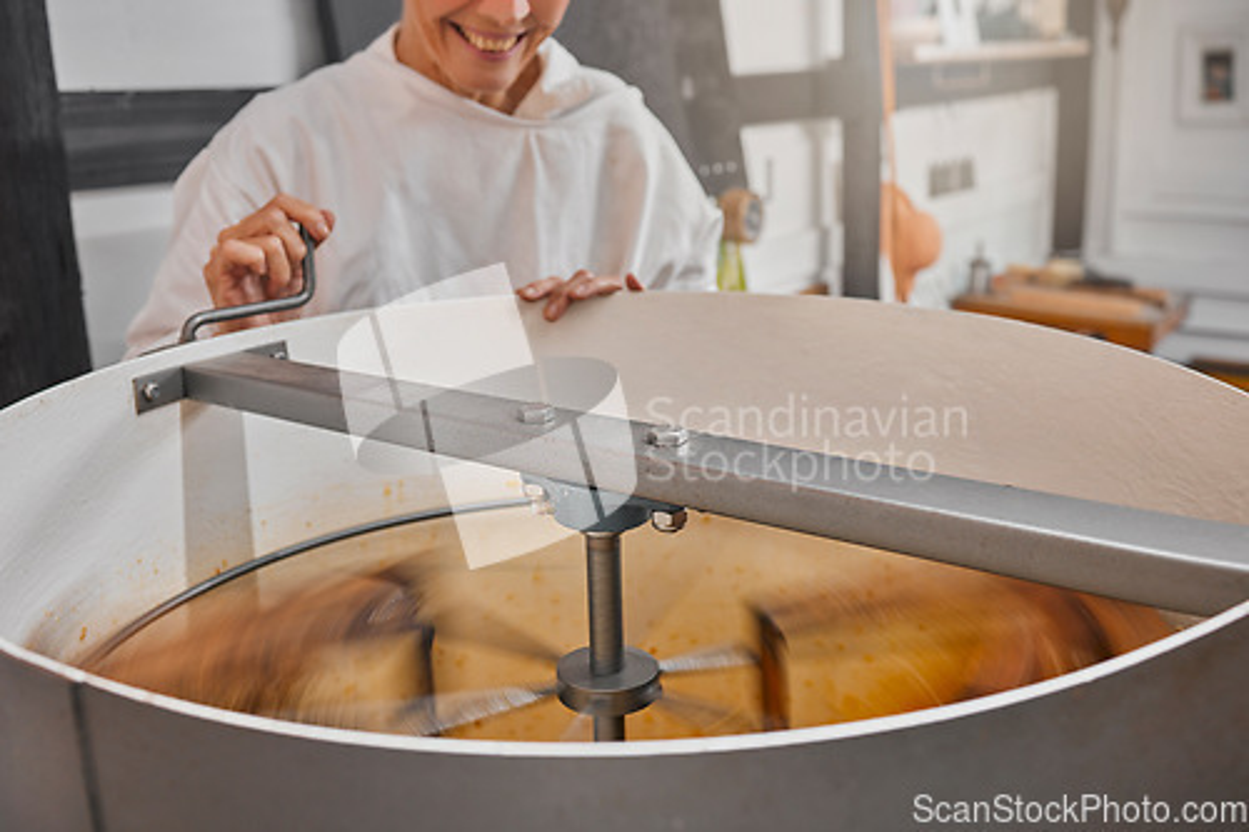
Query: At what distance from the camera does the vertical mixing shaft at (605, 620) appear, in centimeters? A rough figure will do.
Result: 132 centimeters
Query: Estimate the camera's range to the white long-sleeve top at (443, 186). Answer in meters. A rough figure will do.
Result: 2.13 meters
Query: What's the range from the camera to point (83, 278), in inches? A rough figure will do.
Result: 80 inches
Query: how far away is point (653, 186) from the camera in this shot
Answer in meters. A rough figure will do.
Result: 2.23 meters
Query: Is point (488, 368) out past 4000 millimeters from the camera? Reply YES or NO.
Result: NO
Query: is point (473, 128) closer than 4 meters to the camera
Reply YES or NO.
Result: YES
